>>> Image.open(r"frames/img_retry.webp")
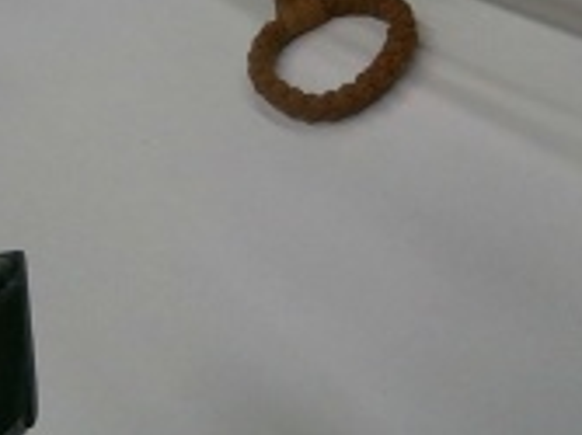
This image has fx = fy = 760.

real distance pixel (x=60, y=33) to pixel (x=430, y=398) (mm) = 191
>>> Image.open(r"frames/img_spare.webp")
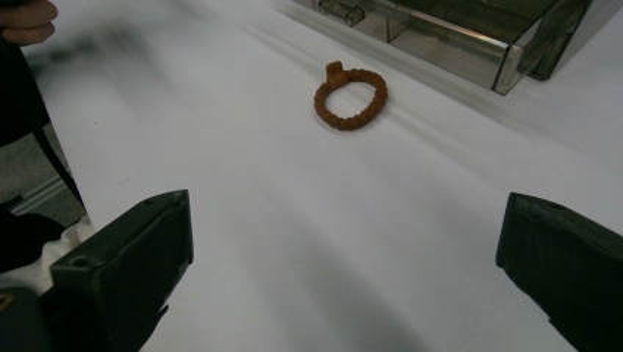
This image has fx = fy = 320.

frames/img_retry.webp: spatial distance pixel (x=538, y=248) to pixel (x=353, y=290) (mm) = 44
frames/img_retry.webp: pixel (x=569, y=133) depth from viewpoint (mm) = 190
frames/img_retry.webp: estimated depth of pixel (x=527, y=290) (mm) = 166
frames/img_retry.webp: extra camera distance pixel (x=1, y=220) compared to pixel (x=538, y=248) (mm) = 48
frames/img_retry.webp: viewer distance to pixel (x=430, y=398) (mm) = 157
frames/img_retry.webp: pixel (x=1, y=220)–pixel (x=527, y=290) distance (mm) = 147
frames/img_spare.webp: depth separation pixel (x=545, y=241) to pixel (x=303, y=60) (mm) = 188
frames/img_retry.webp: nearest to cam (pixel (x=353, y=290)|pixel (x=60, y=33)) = pixel (x=353, y=290)
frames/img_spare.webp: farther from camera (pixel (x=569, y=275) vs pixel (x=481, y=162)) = pixel (x=481, y=162)
